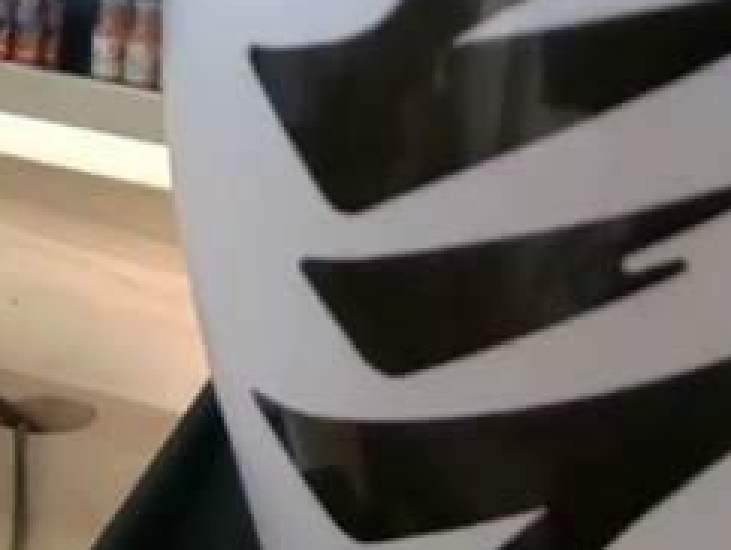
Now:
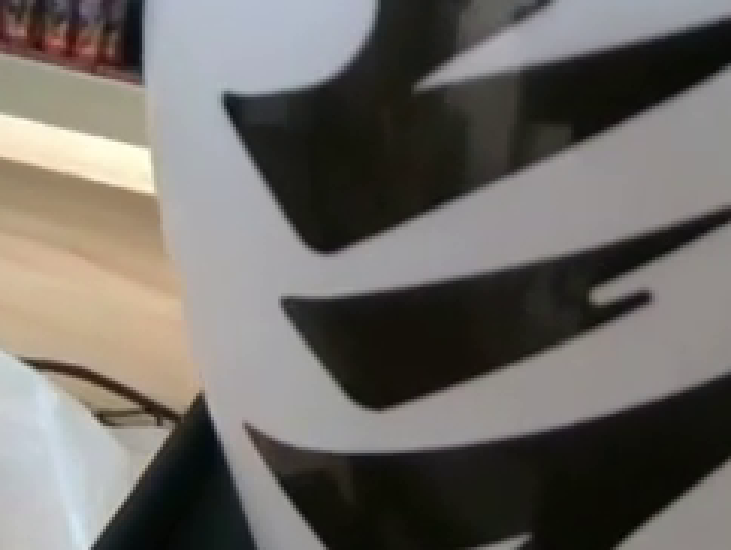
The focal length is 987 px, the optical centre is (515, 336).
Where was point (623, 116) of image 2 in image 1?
moved
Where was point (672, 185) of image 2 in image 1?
moved
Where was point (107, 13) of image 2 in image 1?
[44, 18]
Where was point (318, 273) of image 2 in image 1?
moved
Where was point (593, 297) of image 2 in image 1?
moved
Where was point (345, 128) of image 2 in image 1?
on the gripper
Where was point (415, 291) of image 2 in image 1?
moved
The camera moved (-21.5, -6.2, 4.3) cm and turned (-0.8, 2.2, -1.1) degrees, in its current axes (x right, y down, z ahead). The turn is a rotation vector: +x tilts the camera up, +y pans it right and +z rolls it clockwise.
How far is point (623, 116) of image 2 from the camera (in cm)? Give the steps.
Same point in image 1: it moved, so can't triangulate
Depth: about 5.0 cm
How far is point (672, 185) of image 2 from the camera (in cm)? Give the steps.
Same point in image 1: it moved, so can't triangulate
Depth: about 5.1 cm
